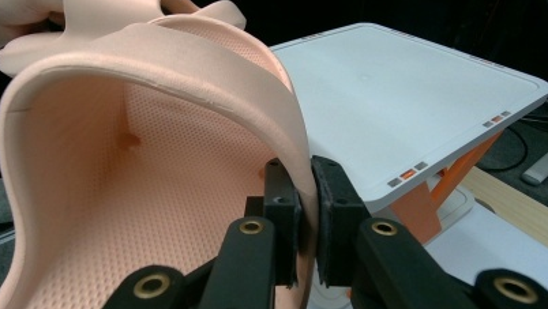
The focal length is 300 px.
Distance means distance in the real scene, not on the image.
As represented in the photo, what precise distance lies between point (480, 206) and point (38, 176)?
459mm

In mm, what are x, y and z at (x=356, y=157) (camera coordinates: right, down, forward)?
(58, 2, 209)

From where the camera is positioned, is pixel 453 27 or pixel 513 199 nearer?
pixel 513 199

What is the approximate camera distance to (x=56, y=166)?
0.104 meters

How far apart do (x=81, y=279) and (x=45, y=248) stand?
19mm

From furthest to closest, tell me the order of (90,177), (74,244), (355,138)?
(355,138) > (90,177) > (74,244)

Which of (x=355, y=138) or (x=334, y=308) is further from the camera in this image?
(x=334, y=308)

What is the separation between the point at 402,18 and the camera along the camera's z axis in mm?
1518

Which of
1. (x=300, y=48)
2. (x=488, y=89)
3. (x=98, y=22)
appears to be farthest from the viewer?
(x=300, y=48)

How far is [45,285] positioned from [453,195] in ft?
1.413

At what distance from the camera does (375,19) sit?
61.04 inches

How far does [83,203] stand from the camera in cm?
12.7

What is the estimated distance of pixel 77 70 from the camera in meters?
0.074

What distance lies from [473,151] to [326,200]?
218 millimetres

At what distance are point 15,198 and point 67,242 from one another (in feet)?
0.087

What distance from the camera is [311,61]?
1.097ft

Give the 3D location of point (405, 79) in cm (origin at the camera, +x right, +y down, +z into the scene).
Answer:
(13.1, -7.5, 29.6)

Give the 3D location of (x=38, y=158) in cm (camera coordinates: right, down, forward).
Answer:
(-7.5, 0.1, 9.3)

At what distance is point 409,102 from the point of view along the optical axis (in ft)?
0.863

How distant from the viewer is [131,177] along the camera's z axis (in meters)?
0.150

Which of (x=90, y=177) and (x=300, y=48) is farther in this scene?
(x=300, y=48)

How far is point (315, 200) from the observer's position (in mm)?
89

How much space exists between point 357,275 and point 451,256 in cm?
33.2
